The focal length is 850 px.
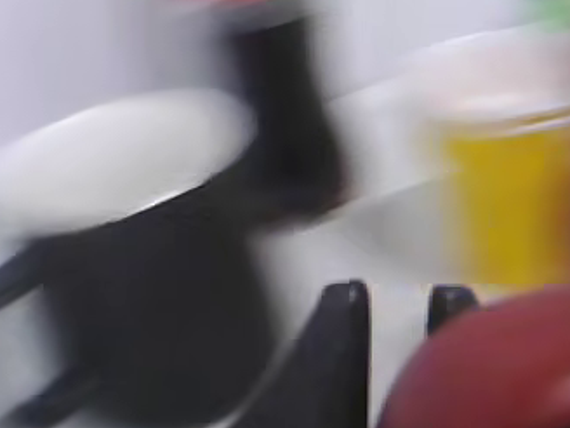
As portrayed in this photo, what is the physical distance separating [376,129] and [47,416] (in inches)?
9.39

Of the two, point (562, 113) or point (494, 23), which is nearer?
point (562, 113)

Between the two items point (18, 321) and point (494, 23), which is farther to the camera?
point (494, 23)

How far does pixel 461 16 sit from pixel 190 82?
193mm

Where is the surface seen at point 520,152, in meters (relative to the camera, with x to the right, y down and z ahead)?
(0.077, -0.020, 0.275)

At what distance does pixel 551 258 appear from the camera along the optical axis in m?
0.298

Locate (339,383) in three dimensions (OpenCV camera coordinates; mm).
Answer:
(6, 17, 91)

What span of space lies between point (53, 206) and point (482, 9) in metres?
0.336

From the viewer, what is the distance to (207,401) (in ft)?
0.979

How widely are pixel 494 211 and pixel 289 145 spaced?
111 millimetres

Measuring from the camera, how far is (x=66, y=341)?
274mm

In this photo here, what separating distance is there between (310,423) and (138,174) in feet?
0.795

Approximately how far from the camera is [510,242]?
0.298 meters

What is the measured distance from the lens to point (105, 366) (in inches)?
10.96

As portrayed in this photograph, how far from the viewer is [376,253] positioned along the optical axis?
364 mm

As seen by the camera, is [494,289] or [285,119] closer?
[494,289]

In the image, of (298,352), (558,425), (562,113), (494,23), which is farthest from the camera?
(494,23)

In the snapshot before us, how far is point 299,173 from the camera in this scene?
0.379 meters

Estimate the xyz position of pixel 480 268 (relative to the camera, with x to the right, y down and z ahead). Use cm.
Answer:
(7.2, 2.0, 31.4)

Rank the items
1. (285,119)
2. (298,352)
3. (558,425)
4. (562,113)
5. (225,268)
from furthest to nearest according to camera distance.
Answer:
(285,119) > (225,268) > (562,113) > (298,352) > (558,425)

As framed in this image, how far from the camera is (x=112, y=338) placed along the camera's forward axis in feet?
0.901

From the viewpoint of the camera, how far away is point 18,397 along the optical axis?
29.5 centimetres

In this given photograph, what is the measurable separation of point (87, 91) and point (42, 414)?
0.191m
